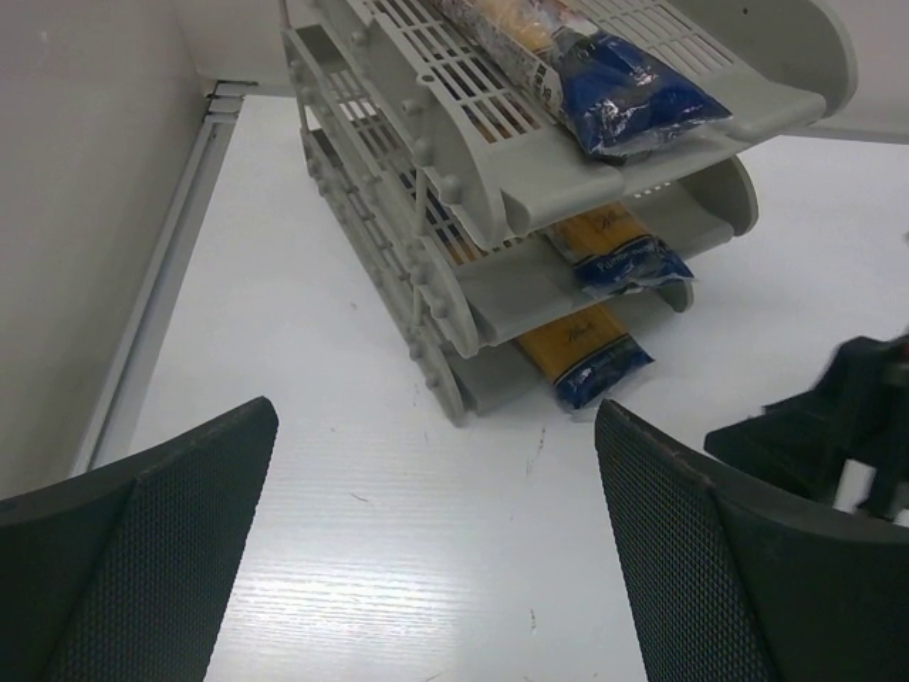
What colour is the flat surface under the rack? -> White
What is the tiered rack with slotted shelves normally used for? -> Storing and organising items
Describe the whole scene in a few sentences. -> A tiered plastic rack with slotted shelves stands on a flat surface, with wrapped packets lying on its shelves. Two dark gripper fingers reach in from the lower left and lower right corners. A blurry dark object is visible at the right edge.
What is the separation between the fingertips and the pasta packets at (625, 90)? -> 8.1 inches
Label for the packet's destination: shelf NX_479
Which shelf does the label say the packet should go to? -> The packet should go to shelf NX_479.
